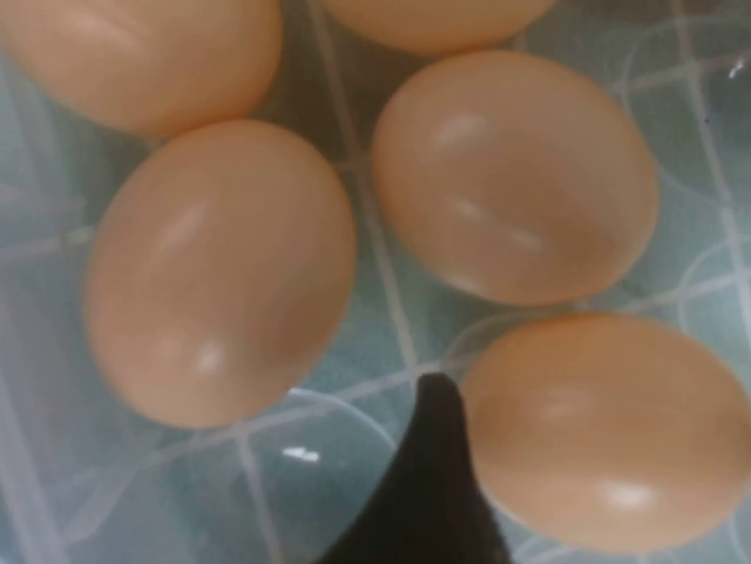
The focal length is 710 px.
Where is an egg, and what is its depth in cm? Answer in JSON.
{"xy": [220, 276], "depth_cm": 10.7}
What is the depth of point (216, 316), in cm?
10.7
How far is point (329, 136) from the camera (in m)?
0.149
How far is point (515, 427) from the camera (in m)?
0.094
